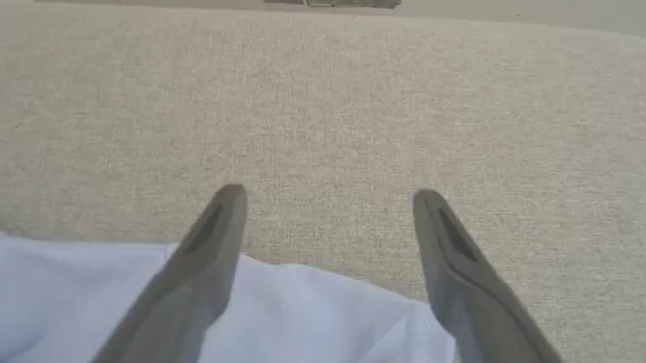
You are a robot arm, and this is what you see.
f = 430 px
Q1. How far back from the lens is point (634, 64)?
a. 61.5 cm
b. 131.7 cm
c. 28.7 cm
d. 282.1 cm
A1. c

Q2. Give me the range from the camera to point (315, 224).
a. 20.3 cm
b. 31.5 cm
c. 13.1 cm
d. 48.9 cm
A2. a

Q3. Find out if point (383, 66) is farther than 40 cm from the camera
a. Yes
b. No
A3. b

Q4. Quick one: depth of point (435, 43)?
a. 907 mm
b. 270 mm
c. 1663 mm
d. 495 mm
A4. b

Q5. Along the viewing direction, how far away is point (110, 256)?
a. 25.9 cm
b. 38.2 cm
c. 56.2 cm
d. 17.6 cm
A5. d

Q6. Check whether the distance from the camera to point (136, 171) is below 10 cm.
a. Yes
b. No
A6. b

